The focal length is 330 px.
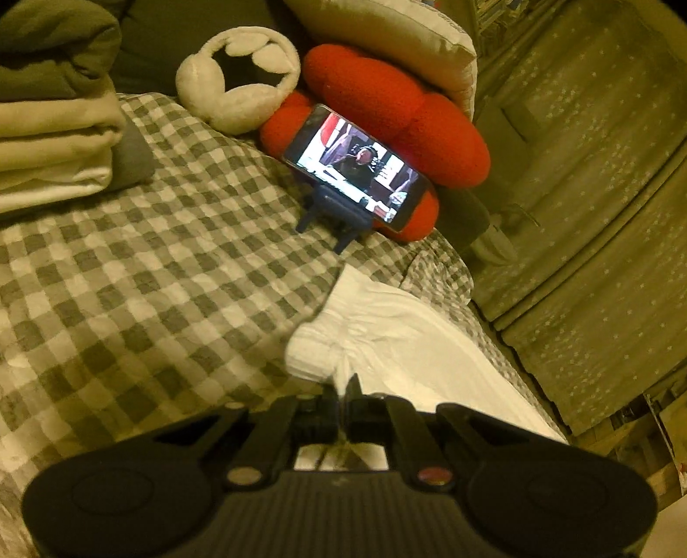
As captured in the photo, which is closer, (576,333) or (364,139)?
(364,139)

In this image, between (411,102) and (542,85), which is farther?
(542,85)

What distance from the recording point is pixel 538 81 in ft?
4.684

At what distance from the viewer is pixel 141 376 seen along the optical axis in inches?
5.90

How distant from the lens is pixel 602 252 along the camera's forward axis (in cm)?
148.8

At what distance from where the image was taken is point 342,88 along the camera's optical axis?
38.4cm

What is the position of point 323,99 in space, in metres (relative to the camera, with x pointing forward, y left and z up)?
(0.425, 0.027, 0.263)

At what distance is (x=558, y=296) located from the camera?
65.97 inches

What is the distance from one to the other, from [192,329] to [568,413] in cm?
248.5

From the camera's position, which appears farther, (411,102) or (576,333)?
(576,333)

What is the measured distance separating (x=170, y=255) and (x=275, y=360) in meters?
0.114

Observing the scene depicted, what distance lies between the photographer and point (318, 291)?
0.311 m

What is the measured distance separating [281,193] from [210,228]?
123 millimetres

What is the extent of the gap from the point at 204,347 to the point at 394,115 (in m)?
0.361

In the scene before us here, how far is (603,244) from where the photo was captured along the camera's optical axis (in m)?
1.468

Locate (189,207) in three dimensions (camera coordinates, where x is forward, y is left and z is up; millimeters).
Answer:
(274, 142, 69)

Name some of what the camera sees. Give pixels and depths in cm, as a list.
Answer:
- white garment (399, 340): 31.3 cm
- red cushion (395, 110): 38.4 cm
- checked bed cover (146, 267): 20.1 cm
- pillow (386, 35): 35.7 cm
- stand (338, 207): 34.1 cm

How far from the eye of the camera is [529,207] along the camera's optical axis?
5.447 ft
